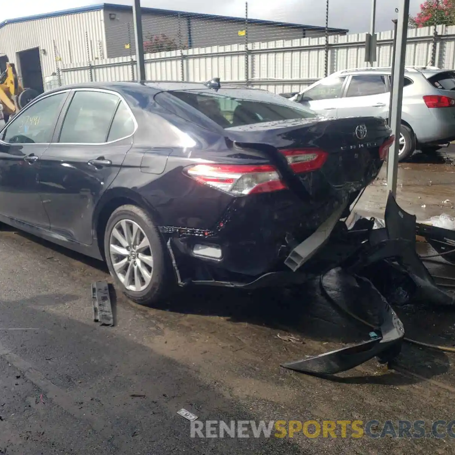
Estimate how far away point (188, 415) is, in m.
2.873
